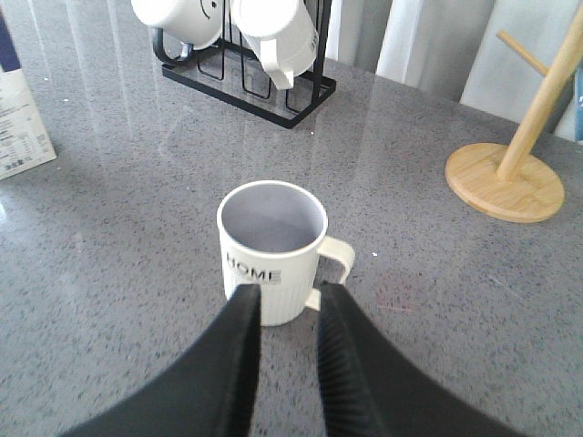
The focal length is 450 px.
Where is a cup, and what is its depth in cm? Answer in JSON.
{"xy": [271, 222], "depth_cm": 39.5}
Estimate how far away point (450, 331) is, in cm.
39.0
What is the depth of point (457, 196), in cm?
52.0
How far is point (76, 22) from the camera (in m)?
0.706
